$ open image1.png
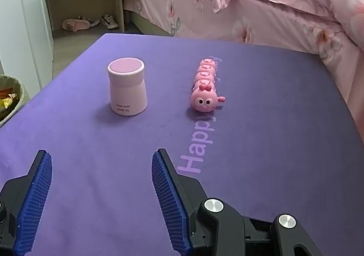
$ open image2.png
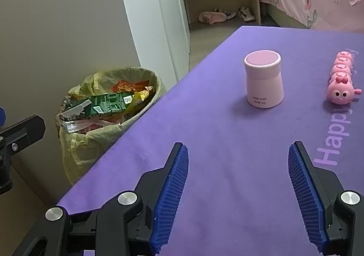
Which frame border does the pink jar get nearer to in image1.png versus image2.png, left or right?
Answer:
left
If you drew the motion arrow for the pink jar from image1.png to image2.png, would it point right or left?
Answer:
right
